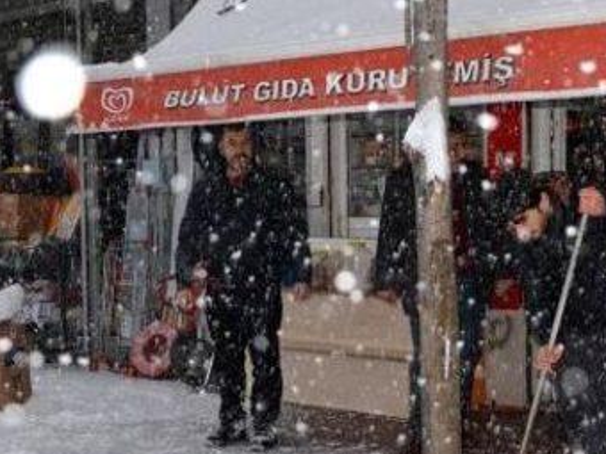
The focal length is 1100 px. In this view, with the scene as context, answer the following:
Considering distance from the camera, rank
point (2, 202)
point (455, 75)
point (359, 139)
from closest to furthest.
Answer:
point (455, 75)
point (359, 139)
point (2, 202)

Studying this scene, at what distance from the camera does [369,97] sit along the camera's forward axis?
20.2 feet

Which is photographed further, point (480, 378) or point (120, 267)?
point (120, 267)

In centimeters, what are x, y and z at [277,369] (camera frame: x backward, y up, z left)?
(-692, -89, 16)

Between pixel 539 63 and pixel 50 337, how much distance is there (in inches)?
285

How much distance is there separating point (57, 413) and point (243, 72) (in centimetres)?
306

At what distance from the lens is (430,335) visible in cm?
487

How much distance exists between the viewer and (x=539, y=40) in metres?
5.47

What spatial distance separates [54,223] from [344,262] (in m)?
3.88

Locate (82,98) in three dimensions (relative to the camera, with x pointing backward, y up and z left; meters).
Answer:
(-8.03, 0.91, 1.56)

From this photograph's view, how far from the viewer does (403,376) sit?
7500mm

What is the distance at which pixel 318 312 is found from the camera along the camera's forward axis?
26.2 ft

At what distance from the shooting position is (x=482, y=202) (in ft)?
21.0

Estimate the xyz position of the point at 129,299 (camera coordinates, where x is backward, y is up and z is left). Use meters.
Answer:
(-10.69, -0.70, 1.66)

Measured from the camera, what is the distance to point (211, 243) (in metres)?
6.79

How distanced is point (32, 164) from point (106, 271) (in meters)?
2.06

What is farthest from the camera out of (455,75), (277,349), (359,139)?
(359,139)

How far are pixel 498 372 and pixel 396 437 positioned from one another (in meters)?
0.99

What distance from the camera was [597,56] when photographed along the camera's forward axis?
5.27m

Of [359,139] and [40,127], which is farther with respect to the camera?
[40,127]

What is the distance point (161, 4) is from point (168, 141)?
50.4 inches

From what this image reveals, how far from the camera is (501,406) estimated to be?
7723mm

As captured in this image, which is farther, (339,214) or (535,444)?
(339,214)
